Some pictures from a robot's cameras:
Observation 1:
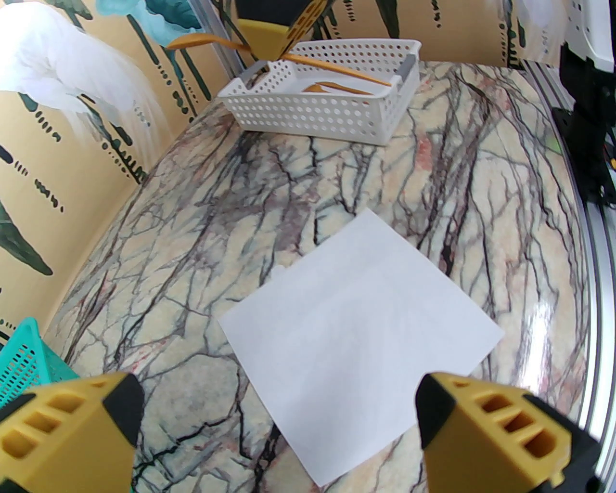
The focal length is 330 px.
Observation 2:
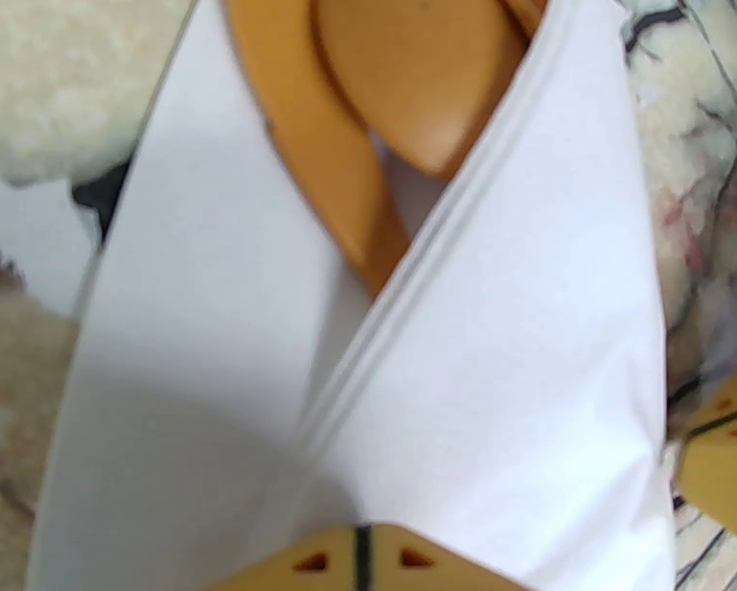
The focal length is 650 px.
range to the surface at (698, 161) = 6 inches.
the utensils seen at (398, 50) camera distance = 3 inches.
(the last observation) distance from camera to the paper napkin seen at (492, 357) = 4 inches.
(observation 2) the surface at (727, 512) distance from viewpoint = 5 inches.
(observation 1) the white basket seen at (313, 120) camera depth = 17 inches.
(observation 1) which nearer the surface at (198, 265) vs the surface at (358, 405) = The surface at (358, 405).
